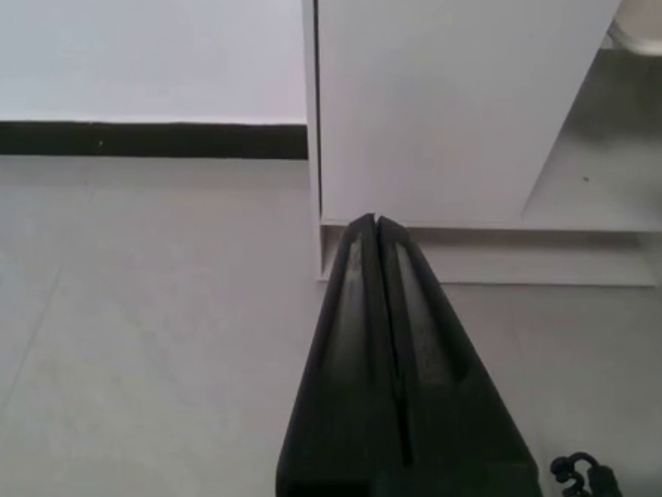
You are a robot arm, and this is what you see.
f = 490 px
(1) Please determine how far apart the point at (168, 379) and the point at (550, 108) are. Use centimetres. A rough figure will do.
Solution: 57 cm.
(2) Quick one: the point at (550, 108) or the point at (168, 379), which is farther out from the camera?
Solution: The point at (168, 379).
(3) how far away is the point at (355, 24) from the camera in this shot
Use centimetres. A rough figure will do.
Solution: 43 cm.
(4) distance camera the point at (138, 162)
Use centimetres. A rough figure will do.
Solution: 91 cm.
